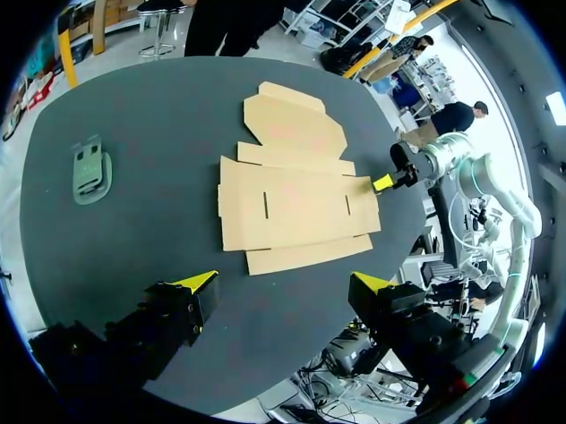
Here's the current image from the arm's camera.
(1) How distant is pixel (187, 269) from pixel (274, 65) in centimeters?
Solution: About 51.9 cm, straight-line.
(2) What's the distance to pixel (261, 138) from the camera position in centimeters?
Solution: Looks like 32.4 cm.
(3) At what distance from the camera does pixel (432, 207) appear in centimeters?
Solution: That's 113.2 cm.
(4) Find which of pixel (274, 65) and pixel (187, 269) lies farther from the camera.
Solution: The farther one is pixel (274, 65).
